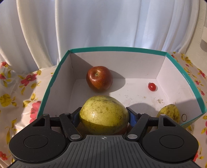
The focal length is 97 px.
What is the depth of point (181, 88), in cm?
18.6
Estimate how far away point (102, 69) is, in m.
0.244
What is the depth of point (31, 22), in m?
0.192
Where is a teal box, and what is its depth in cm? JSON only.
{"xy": [116, 49], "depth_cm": 23.7}
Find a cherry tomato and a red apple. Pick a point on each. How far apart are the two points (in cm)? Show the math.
Cherry tomato: pixel (152, 86), depth ≈ 26.4 cm
Red apple: pixel (99, 79), depth ≈ 23.5 cm
Gap in the image plane ≈ 15.6 cm
Depth gap = 26.4 - 23.5 = 2.9 cm
Straight-line distance = √(gap in the image plane² + depth gap²) = √(15.6² + 2.9²) = 15.9 cm
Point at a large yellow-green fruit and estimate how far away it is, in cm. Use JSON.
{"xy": [103, 113], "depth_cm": 9.5}
